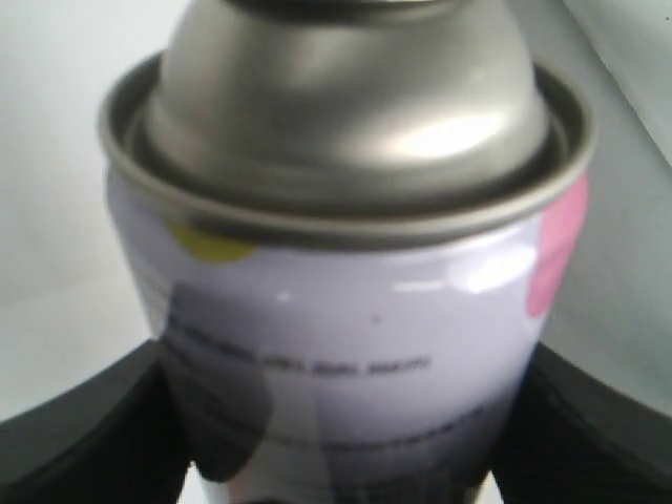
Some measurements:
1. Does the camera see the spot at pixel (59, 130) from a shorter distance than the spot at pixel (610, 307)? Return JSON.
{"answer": true}
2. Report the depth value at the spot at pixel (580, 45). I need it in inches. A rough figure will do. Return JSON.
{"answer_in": 25}
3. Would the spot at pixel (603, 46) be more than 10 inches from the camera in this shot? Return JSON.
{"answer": true}
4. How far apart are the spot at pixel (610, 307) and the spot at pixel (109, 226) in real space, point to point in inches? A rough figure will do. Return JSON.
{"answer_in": 27}
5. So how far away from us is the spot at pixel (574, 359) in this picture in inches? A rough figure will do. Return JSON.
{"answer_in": 30}
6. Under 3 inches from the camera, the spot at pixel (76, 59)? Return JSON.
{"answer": false}
